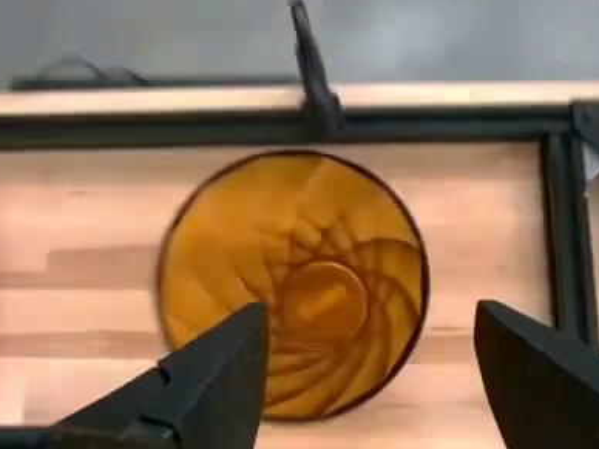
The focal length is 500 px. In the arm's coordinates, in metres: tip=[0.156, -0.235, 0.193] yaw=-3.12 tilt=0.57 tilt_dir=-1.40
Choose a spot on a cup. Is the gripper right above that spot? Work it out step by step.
Cup: pixel (295, 280)
Spot straight below the gripper: (379, 329)
Gap right in the picture ≈ -0.052 m
Gap up in the picture ≈ 0.031 m
Picture right, in the arm's axes = (cos(yaw), sin(yaw)) = (cos(-3.12), sin(-3.12)) = (-1.000, -0.022)
Picture up, in the arm's axes = (-sin(yaw), cos(yaw)) = (0.022, -1.000)
Move = gap right × picture right + gap up × picture up = -0.052 × (-1.000, -0.022) + 0.031 × (0.022, -1.000) = (0.053, -0.030) m
Goal = tip + move = (0.156, -0.235) + (0.053, -0.030) = (0.209, -0.265) m
Distance to move = √(0.053² + (-0.030)²) = 0.061 m
Lined up (within 0.02 m)? 0.061 ≥ 0.02, so no
